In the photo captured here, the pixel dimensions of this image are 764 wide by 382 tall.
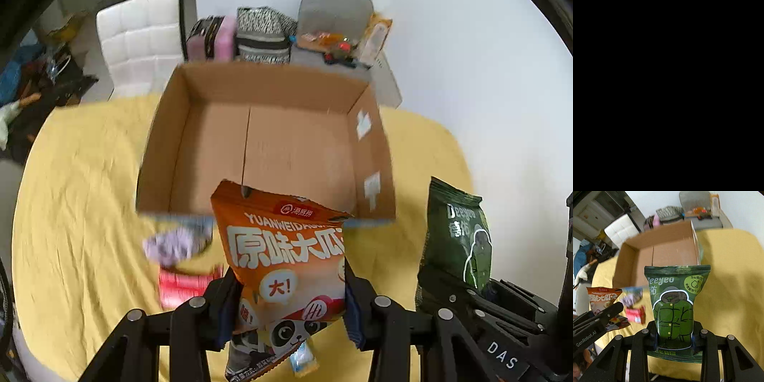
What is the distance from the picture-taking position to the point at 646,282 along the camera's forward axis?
1.201 feet

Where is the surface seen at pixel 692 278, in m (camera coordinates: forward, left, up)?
(0.085, -0.023, 0.008)

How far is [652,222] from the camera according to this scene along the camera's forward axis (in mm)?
855

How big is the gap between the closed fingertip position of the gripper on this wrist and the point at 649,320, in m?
0.24

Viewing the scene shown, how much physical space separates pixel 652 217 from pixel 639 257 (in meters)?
0.86

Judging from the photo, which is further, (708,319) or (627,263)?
(627,263)

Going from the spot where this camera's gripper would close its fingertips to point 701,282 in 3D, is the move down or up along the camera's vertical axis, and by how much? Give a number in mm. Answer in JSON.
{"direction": "up", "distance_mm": 46}

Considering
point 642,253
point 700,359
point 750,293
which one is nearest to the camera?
point 700,359

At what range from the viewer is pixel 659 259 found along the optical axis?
37.1 centimetres

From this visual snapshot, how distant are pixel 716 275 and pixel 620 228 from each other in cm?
93.4

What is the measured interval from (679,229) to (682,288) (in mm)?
318

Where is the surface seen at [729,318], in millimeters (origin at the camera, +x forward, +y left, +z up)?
(223, -189, -97)

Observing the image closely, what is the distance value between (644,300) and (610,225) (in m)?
0.89

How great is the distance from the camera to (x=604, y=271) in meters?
0.52

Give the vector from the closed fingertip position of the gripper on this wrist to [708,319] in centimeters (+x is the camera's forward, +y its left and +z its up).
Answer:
(12.6, -11.7, -6.3)

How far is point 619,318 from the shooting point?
0.13 metres

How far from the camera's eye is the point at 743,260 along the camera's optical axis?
231mm

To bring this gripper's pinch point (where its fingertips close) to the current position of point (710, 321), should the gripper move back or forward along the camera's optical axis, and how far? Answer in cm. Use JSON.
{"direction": "forward", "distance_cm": 12.2}

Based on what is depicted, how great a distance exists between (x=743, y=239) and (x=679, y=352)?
1.414 ft

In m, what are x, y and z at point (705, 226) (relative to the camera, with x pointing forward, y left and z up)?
(0.682, -0.341, 0.583)

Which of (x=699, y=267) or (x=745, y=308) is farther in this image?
(x=745, y=308)

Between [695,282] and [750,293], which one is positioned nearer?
[695,282]

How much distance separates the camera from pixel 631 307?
366mm

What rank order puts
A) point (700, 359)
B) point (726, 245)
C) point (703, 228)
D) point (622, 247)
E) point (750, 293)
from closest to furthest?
point (700, 359), point (750, 293), point (726, 245), point (622, 247), point (703, 228)

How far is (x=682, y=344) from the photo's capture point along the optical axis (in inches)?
2.75

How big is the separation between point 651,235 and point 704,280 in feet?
1.13

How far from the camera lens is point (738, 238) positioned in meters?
0.25
